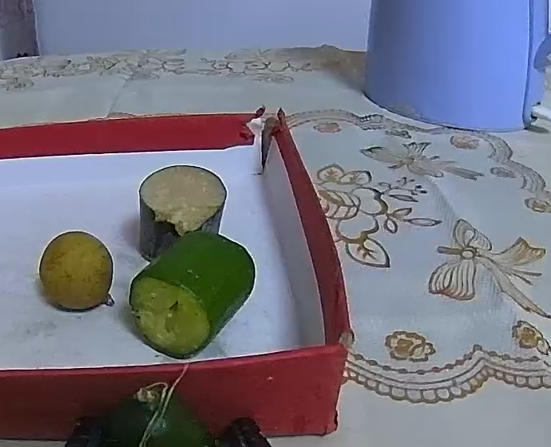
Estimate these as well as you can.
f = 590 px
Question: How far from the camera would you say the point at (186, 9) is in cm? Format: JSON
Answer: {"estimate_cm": 113.9}

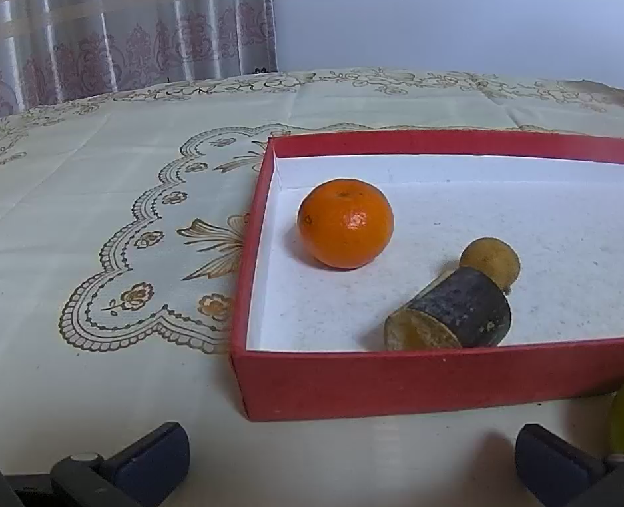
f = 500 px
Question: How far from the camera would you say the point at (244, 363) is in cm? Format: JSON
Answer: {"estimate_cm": 14.4}

